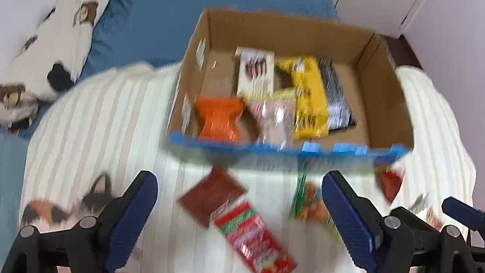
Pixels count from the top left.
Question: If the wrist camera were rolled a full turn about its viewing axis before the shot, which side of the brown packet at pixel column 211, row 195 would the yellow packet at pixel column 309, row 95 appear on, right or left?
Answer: right

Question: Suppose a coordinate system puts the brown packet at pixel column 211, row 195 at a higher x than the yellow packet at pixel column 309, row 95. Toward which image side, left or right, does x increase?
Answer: left

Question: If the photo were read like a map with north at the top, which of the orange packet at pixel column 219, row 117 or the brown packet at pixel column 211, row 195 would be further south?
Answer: the brown packet

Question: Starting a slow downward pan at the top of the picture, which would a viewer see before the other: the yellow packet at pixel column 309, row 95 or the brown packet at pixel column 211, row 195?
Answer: the yellow packet

